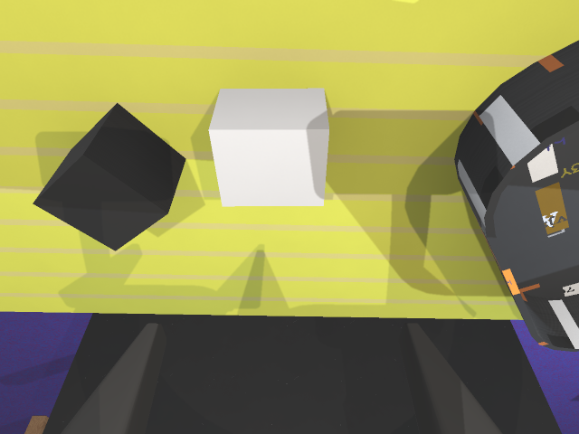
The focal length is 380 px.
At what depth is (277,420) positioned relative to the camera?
0.58 m

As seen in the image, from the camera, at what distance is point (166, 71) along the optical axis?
17.2 cm

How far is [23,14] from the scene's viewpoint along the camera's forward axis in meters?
0.15

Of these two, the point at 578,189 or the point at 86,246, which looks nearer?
the point at 578,189

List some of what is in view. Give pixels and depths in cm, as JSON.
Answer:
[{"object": "block", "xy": [270, 146], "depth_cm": 15.8}, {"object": "cube", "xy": [114, 181], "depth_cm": 16.2}]

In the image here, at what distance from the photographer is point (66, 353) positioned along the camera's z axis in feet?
6.71

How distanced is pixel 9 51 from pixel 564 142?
0.27m

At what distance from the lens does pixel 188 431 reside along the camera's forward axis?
56.9 centimetres

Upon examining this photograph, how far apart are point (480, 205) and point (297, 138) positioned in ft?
0.30

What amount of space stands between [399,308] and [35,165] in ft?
0.88

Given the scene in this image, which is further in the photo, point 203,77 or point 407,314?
point 407,314

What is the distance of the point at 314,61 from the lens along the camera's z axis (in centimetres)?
16.8

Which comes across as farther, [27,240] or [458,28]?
[27,240]

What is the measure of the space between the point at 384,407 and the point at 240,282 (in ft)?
1.46

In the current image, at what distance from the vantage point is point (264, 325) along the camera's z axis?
697 mm

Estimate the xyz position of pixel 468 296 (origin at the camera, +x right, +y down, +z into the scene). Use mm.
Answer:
(139, 61, 296)

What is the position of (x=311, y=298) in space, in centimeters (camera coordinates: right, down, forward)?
(1.7, 6.4, 29.9)

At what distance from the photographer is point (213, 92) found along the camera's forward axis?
17.9 centimetres
